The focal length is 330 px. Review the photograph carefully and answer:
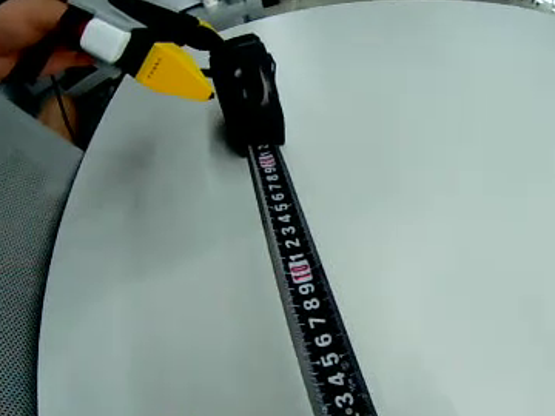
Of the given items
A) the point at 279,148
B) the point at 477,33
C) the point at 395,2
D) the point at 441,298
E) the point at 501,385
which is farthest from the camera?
the point at 395,2

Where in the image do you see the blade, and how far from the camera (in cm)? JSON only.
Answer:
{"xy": [310, 319], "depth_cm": 14.8}

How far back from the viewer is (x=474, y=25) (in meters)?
0.420

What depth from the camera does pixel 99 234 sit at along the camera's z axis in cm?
25.2

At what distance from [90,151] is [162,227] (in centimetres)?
22.7

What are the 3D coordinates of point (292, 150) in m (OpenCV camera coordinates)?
(0.010, -0.045, 0.254)

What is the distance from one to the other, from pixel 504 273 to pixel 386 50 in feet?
1.037

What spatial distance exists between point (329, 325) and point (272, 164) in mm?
128

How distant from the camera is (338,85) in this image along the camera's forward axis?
0.312 m

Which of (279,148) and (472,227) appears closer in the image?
(472,227)

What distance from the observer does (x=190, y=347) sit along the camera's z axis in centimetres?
16.6

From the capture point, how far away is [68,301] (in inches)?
8.49

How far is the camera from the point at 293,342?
153 millimetres

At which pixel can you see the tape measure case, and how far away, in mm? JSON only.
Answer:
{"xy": [248, 85], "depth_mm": 232}

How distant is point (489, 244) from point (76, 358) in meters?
0.282

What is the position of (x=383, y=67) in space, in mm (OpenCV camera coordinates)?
(107, -162, 328)

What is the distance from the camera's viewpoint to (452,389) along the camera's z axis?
0.390 feet

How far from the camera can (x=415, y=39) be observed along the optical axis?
1.241 feet

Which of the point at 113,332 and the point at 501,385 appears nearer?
the point at 501,385
